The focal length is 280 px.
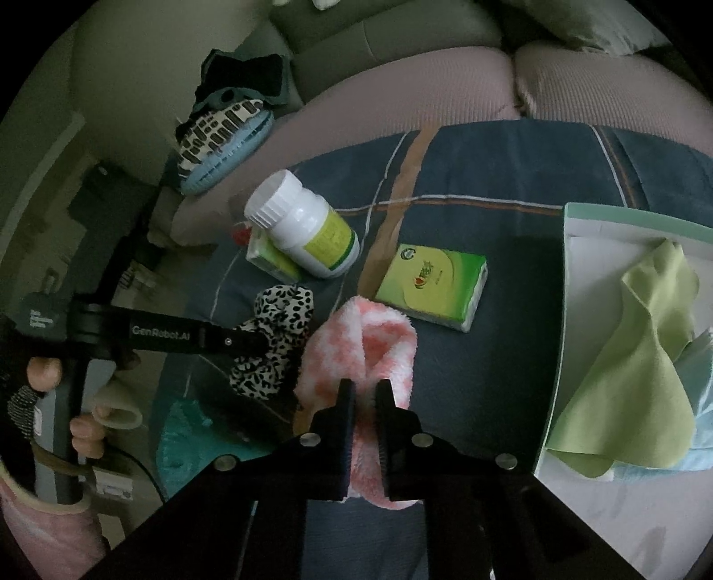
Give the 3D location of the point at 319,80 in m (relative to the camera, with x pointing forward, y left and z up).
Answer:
(0.702, 0.147, 0.829)

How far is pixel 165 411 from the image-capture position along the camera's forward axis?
12.04 inches

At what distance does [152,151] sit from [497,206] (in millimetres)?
2910

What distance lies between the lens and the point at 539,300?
13.8 centimetres

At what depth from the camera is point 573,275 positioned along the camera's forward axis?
0.127m

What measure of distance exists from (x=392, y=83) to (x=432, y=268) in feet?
1.747

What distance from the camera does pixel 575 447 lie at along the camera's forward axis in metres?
0.084

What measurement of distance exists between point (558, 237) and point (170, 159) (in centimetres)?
163.5

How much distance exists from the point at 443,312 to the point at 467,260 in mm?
37

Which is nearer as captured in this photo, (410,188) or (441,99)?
(410,188)

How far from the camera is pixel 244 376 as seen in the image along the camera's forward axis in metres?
0.194

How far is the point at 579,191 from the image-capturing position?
14.2cm

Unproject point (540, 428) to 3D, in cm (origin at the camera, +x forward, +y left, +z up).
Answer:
(11.1, -9.3, -5.9)

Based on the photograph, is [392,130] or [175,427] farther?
[392,130]

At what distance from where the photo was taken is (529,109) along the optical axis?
0.794ft

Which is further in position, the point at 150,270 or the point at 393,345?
the point at 150,270

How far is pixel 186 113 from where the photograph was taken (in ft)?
3.794

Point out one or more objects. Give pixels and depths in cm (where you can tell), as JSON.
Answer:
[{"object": "lime-green cloth", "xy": [641, 370]}, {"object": "fluffy pink-and-white sock", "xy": [361, 339], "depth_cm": 14.3}, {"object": "ribbed screw cap", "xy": [273, 199], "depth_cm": 17.2}]
